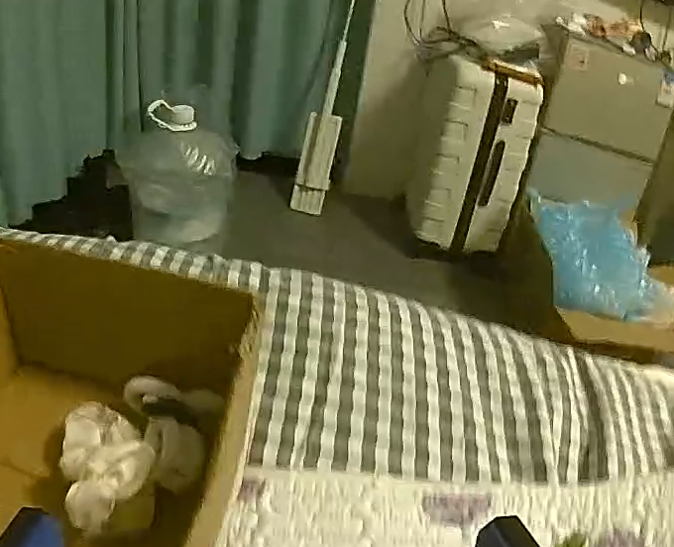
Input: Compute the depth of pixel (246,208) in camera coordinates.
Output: 79.7in.
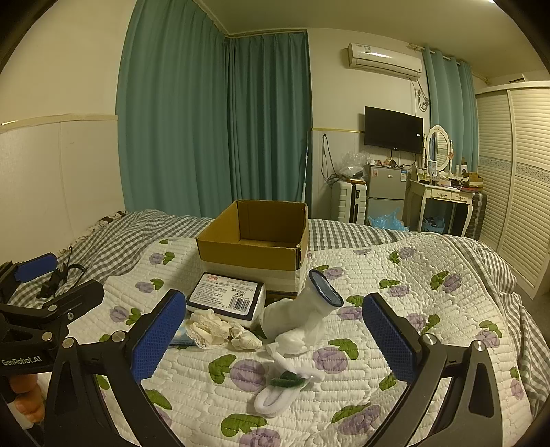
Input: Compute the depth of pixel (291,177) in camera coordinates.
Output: 90.1in.
